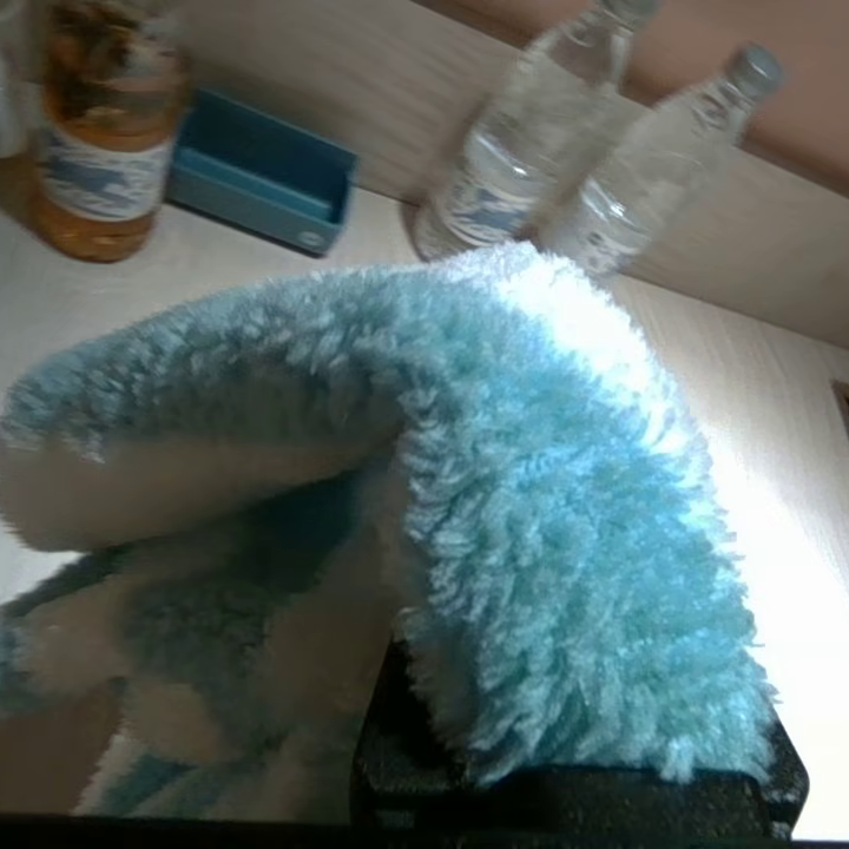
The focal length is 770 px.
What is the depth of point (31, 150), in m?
0.455
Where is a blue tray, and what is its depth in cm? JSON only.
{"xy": [261, 175], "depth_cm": 51.5}
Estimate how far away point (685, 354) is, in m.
0.674
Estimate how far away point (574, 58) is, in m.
0.441
